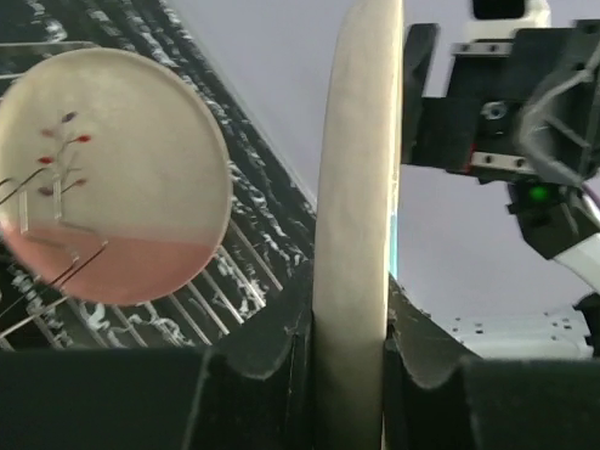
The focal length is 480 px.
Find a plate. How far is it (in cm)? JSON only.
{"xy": [106, 128], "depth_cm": 38.2}
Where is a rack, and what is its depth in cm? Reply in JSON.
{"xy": [15, 311], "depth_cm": 38.8}
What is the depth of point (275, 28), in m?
0.84
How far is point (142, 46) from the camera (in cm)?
68.4
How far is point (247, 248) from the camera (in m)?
0.65
